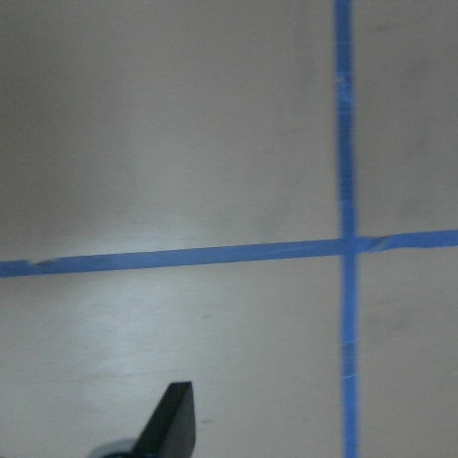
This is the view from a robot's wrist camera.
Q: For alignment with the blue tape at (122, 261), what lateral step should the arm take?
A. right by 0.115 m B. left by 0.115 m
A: B
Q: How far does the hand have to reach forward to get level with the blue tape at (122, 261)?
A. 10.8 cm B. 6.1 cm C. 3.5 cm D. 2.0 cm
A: A
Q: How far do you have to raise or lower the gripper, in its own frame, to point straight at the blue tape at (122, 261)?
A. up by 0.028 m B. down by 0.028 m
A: A
